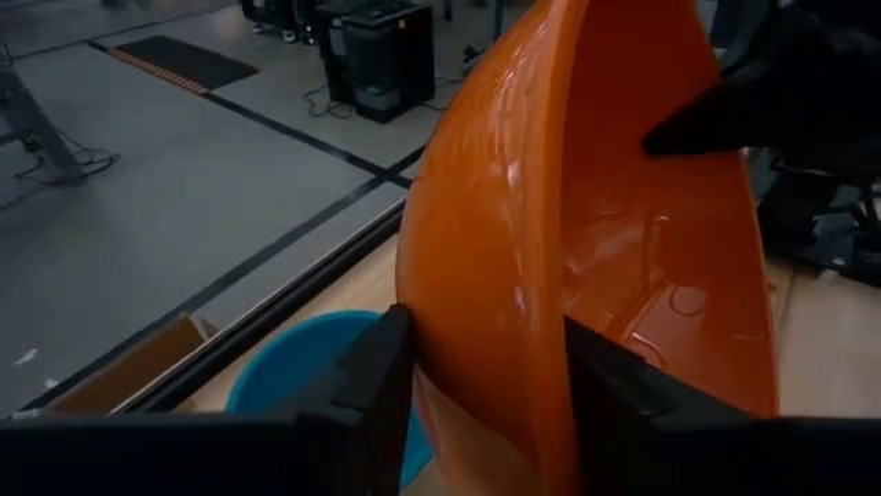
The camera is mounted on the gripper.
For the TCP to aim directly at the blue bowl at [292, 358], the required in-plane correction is 13 cm left and 14 cm down.
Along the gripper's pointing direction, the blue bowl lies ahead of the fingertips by 20 cm.
